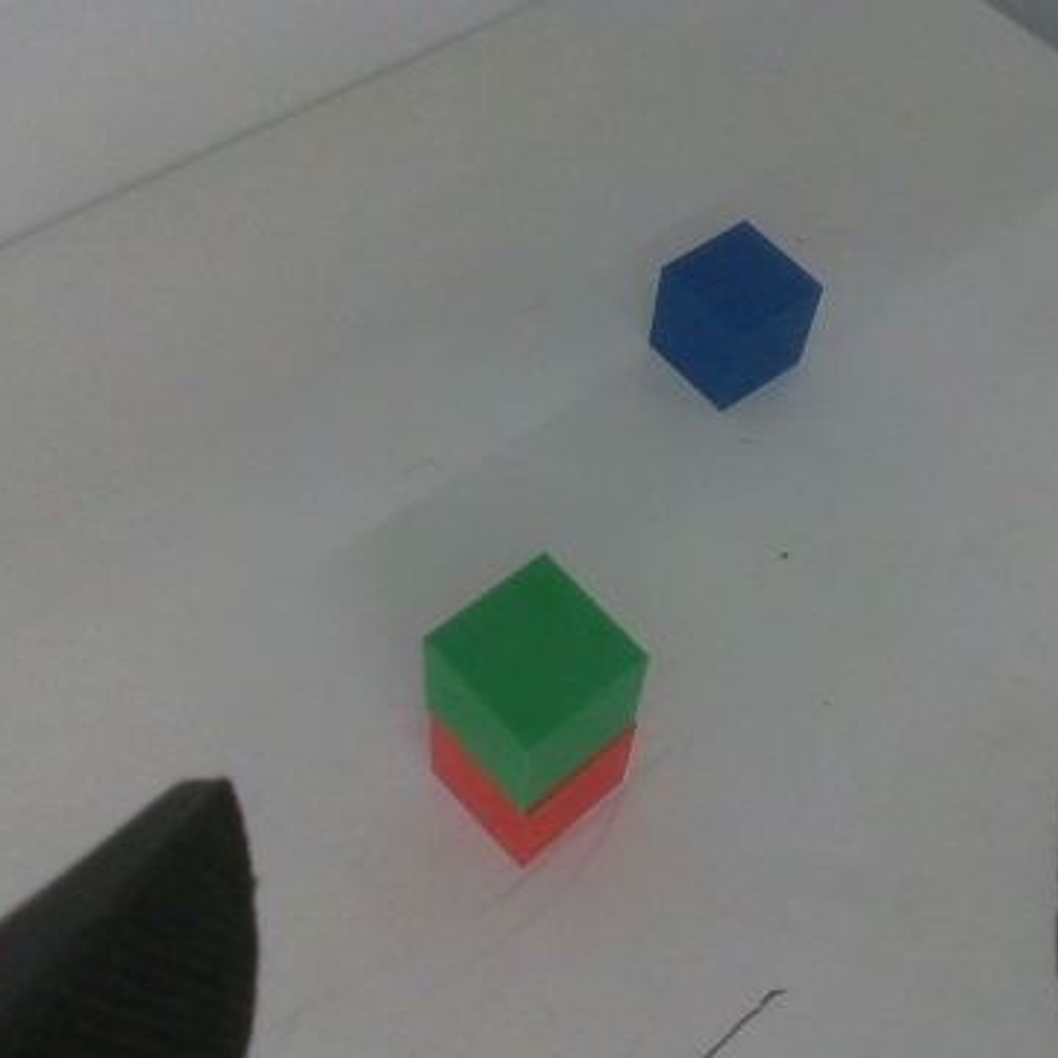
[INFO] the blue cube at (x=733, y=310) width, estimated: 2.8 inches
